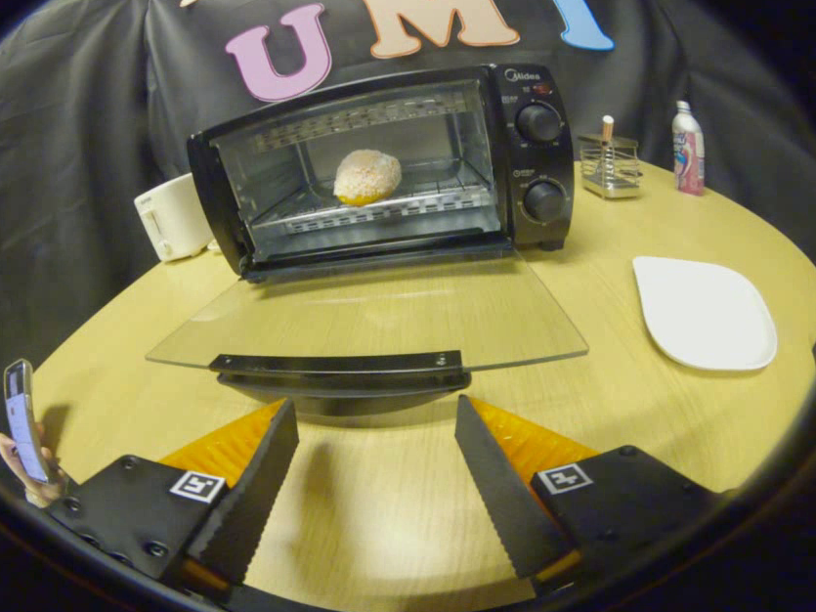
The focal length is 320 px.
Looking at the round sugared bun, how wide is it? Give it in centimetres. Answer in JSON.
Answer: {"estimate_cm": 5.9}
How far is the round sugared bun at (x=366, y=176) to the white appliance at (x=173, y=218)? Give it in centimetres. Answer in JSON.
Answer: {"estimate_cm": 43.1}
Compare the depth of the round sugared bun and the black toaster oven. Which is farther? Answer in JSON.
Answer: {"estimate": "round sugared bun"}
